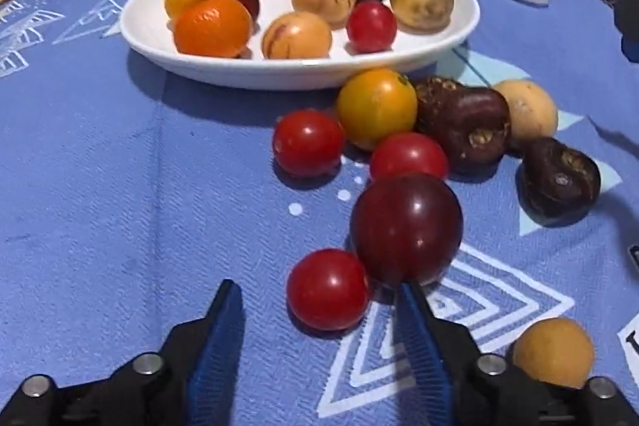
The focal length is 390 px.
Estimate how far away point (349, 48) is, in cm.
23.3
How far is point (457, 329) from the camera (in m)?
0.090
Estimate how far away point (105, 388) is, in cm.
6.5
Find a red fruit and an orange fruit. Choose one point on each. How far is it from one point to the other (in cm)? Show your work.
Red fruit: pixel (407, 218), depth: about 12.1 cm
Orange fruit: pixel (216, 25), depth: about 19.3 cm
Gap across the image: about 12.9 cm
Depth gap = 19.3 - 12.1 = 7.2 cm
Straight-line distance = sqrt(gap across the image^2 + depth gap^2) = sqrt(12.9^2 + 7.2^2) = 14.8 cm
